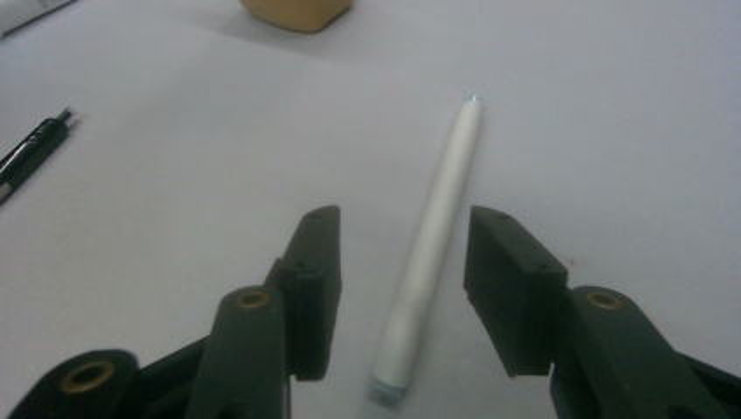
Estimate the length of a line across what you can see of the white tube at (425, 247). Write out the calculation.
Real span ~ 1.2 cm
Edges: (415, 244), (444, 252)
Apparent span = sqrt((444 - 415)**2 + (252 - 244)**2) = 30 px
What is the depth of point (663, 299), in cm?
14.0
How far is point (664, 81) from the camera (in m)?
0.21
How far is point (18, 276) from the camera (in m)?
0.16
